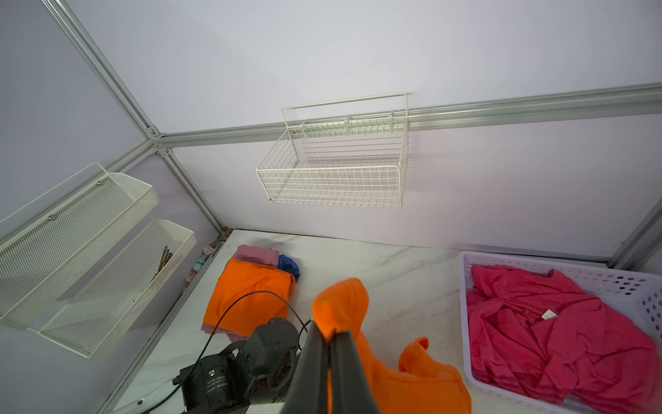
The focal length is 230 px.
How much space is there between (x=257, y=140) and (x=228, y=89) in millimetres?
125

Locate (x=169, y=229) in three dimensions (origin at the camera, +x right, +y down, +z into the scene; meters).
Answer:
(-0.480, 0.078, 0.708)

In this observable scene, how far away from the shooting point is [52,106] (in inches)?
20.83

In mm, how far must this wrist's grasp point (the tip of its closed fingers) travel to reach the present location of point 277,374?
320

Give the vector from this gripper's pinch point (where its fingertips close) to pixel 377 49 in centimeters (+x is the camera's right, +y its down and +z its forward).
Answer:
(8.6, -29.6, 30.4)

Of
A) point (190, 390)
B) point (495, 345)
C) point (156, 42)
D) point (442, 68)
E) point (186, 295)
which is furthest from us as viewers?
point (186, 295)

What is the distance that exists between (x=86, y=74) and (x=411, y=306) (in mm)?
977

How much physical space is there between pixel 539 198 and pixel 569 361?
0.278 m

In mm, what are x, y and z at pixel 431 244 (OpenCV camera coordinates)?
(299, 112, 662)

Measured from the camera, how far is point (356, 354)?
0.075 m

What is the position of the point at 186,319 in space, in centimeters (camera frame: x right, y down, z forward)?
(-42.9, 33.3, 70.8)

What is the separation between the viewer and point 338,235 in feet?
2.526

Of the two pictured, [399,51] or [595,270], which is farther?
[595,270]

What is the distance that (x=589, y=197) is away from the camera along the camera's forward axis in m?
0.451

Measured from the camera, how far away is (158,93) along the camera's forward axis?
61.6 centimetres

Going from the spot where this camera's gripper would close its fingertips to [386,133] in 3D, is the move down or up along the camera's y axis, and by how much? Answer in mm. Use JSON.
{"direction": "up", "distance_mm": 180}

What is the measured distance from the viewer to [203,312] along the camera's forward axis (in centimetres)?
70.9

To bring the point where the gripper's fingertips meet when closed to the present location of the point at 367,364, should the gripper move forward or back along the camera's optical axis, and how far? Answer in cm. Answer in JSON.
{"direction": "forward", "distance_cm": 3.5}

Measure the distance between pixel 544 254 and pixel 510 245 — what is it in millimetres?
77

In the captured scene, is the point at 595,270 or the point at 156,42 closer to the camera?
the point at 595,270

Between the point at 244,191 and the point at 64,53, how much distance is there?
1.654 feet

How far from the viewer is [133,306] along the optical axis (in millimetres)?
554

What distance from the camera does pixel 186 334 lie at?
0.673m

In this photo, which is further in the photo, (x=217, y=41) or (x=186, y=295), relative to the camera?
(x=186, y=295)

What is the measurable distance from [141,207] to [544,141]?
0.864 metres

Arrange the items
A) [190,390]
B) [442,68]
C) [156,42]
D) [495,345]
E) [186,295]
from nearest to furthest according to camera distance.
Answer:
1. [190,390]
2. [442,68]
3. [495,345]
4. [156,42]
5. [186,295]

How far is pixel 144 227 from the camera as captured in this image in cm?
70.0
